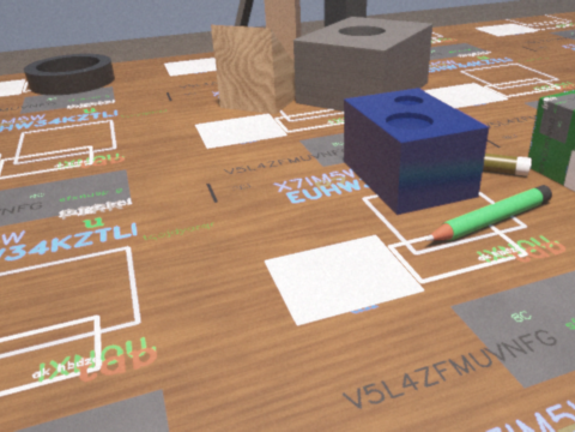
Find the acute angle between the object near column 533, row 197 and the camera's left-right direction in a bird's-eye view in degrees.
29
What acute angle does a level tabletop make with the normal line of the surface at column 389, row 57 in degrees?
0
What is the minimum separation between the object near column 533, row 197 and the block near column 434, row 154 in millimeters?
24
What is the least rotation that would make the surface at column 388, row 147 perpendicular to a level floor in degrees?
0
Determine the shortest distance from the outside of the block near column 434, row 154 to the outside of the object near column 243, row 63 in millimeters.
141
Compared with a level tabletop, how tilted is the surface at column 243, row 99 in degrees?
90
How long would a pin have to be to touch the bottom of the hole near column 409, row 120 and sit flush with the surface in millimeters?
4
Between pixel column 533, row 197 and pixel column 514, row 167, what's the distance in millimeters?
54
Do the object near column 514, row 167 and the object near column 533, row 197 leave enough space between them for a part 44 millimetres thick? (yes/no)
No
